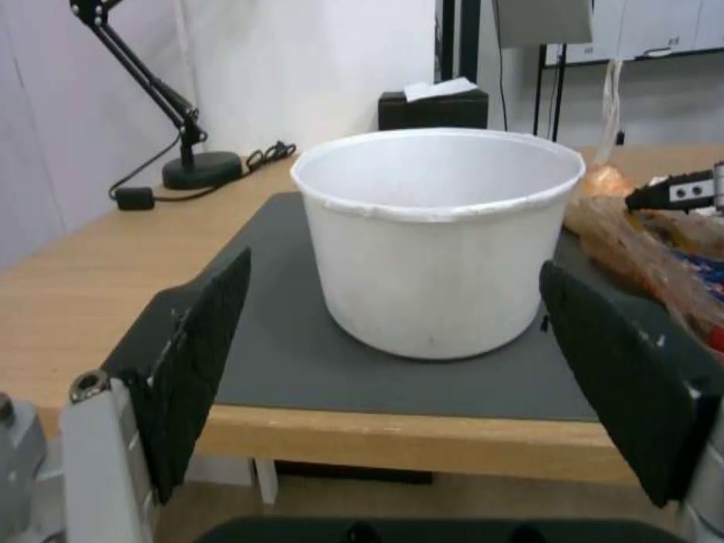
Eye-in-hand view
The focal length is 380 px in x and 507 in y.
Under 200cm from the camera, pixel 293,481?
yes
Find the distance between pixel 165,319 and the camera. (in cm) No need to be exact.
9
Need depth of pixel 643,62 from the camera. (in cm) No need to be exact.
254
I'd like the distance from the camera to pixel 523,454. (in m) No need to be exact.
0.23
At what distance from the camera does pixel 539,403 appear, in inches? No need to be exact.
9
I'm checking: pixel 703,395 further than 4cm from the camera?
yes
